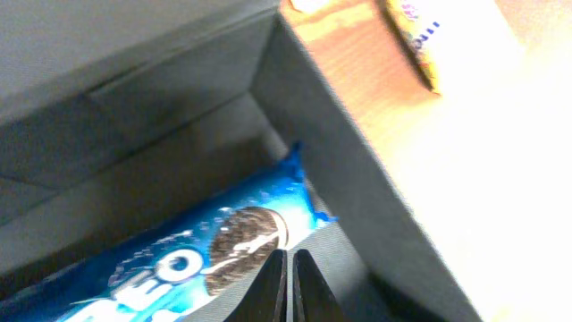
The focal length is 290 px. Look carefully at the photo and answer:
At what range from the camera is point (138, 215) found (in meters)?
0.16

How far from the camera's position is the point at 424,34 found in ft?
0.67

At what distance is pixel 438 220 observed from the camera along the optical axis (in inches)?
8.65

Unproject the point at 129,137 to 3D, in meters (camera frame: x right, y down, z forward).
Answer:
(-0.078, -0.012, 0.142)

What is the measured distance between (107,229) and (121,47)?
10.1 cm

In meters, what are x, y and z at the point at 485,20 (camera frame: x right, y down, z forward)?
(0.138, -0.099, 0.201)

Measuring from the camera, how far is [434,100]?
241 mm

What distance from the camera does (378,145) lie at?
215 mm

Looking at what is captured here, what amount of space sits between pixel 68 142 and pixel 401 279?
6.66 inches

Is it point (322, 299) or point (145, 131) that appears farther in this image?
point (145, 131)

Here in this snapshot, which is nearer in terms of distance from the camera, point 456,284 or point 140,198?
point 456,284

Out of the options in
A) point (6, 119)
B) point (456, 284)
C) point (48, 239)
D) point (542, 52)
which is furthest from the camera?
point (542, 52)

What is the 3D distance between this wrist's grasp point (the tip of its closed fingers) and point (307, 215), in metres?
0.06

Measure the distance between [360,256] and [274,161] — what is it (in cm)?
8.3

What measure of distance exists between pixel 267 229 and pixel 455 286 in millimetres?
83

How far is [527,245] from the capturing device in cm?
24.4

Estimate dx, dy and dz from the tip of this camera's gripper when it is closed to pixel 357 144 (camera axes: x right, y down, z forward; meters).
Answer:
(0.029, -0.041, 0.025)

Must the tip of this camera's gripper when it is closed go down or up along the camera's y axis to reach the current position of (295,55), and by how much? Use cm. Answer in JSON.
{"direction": "up", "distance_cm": 7.9}

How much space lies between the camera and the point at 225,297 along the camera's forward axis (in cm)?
16.4

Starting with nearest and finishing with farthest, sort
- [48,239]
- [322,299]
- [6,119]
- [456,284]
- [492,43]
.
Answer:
[322,299]
[6,119]
[456,284]
[48,239]
[492,43]

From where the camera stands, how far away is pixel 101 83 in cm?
9.6

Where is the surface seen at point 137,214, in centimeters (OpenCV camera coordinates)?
(-8.3, 2.9, 15.8)

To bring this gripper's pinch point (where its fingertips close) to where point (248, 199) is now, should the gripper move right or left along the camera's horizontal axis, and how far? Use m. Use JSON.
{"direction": "left", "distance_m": 0.018}

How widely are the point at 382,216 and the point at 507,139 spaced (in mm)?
201

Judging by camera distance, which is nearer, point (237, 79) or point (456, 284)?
point (456, 284)

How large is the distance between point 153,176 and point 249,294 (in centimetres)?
12.2

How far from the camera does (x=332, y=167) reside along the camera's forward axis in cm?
15.1
